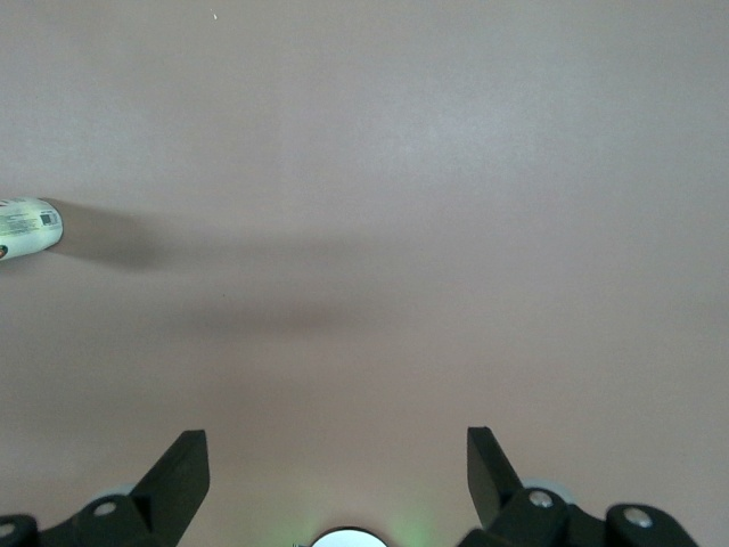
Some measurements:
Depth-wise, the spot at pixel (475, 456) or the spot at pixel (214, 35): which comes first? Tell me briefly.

The spot at pixel (475, 456) is nearer the lens.

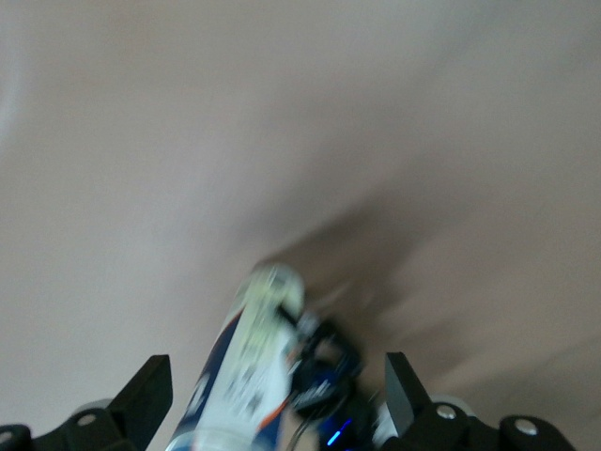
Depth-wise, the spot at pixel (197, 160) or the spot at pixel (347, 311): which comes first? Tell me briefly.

The spot at pixel (197, 160) is nearer the lens.

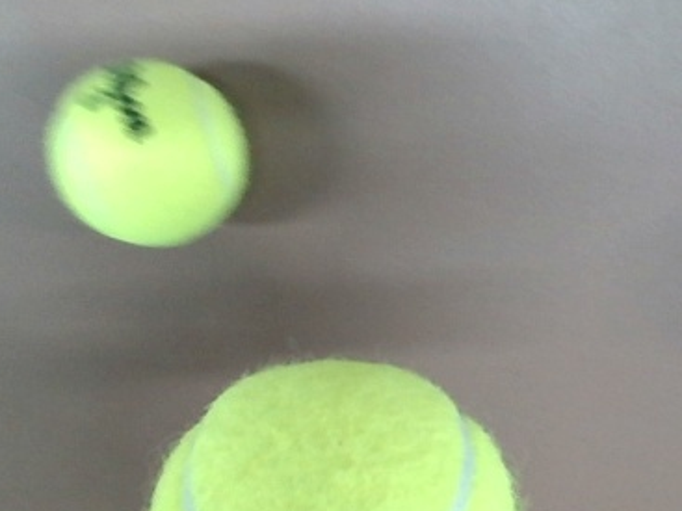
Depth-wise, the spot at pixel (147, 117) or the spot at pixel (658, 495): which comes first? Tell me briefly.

The spot at pixel (147, 117) is nearer the lens.

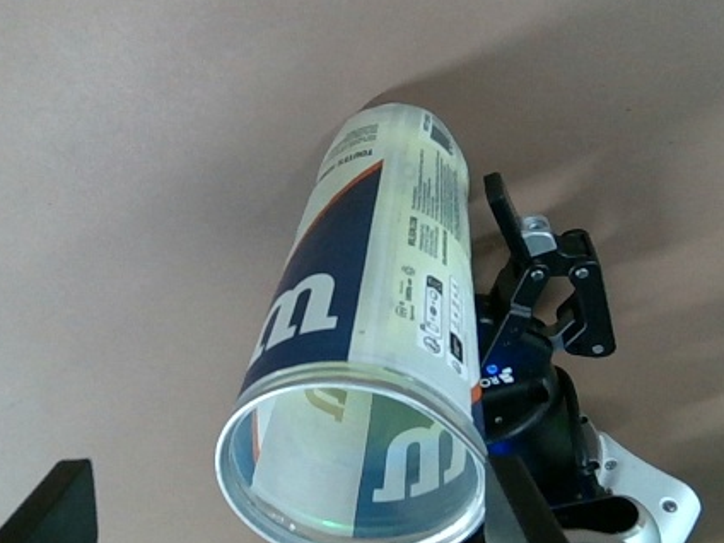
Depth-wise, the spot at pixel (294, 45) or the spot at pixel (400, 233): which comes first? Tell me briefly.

The spot at pixel (400, 233) is nearer the lens.

